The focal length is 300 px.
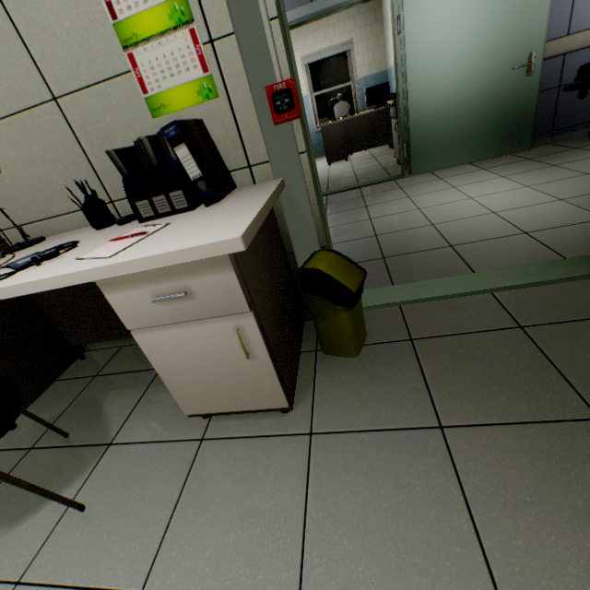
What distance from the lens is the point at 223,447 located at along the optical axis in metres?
1.26

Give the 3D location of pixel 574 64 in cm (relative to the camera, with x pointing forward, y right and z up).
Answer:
(349, 331, 273)

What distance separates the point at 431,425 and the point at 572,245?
65.4 inches

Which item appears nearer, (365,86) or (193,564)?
(193,564)

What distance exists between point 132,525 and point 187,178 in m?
1.38

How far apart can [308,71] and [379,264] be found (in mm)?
8067

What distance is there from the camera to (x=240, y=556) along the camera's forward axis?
92 cm

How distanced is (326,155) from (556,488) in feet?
23.3

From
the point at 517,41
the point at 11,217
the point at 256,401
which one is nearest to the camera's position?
the point at 256,401

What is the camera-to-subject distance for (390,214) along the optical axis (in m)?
3.18

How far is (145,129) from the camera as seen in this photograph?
1.42m

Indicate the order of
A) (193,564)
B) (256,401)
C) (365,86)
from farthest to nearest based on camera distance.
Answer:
(365,86) → (256,401) → (193,564)

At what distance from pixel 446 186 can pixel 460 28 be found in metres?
1.72

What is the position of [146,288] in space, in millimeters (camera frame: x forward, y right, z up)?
(1000, -505, 23)

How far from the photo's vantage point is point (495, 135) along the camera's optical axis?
12.4 feet

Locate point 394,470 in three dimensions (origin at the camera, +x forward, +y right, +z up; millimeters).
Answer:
(1020, 342, -607)

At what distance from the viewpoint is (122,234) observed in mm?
1239

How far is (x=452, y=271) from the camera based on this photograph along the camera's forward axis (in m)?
1.96

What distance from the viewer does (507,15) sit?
3.19 m

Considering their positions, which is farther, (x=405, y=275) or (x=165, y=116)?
(x=405, y=275)

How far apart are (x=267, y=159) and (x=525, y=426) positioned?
4.96 ft

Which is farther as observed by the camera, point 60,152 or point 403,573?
point 60,152

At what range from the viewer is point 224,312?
1021 millimetres
